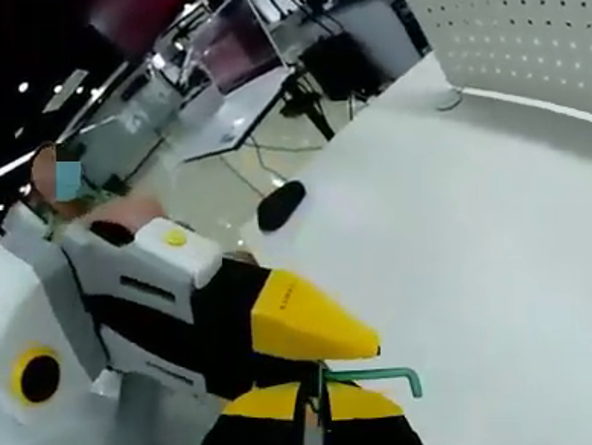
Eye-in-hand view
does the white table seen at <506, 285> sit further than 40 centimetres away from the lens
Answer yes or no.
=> No.
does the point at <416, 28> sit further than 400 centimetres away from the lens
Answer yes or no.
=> No.
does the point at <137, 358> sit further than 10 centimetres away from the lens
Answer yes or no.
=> Yes.
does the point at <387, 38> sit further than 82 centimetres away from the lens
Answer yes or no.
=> Yes.
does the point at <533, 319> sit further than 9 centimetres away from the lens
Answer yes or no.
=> Yes.
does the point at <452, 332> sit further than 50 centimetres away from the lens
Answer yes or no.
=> No.
